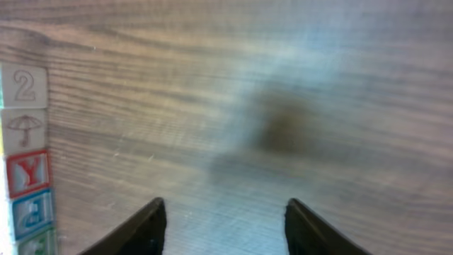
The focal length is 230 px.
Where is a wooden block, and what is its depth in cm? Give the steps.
Pixel: (23, 78)
Edges: (23, 65), (23, 108)
Apparent size = 108 - 65 = 43 px
Physical size ≈ 2.9 cm
Distance from the camera = focal length × physical size / apparent size = 230 × 2.9 / 43 = 15.5 cm
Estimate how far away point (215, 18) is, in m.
0.14
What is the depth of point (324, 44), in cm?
12.5
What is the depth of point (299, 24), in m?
0.13
